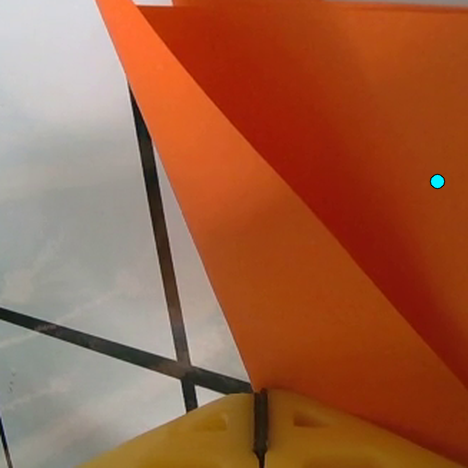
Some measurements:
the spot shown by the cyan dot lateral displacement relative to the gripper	2cm to the right
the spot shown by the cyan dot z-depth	7cm
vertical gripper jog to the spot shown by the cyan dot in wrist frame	5cm up
